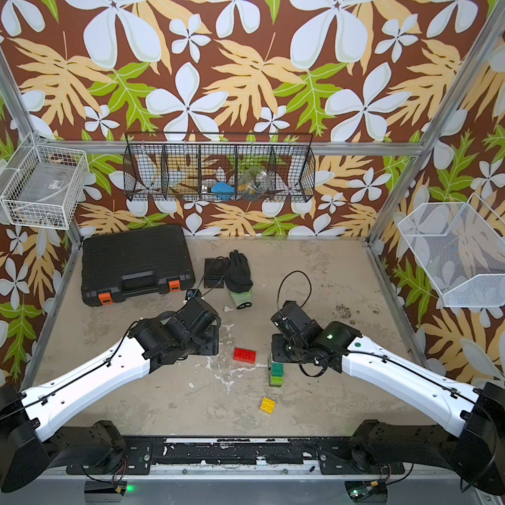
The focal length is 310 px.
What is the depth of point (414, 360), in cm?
94.1
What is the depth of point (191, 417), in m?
0.83
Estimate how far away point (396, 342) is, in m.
0.95
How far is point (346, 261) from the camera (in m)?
1.16
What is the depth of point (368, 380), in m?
0.53
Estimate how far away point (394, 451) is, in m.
0.58
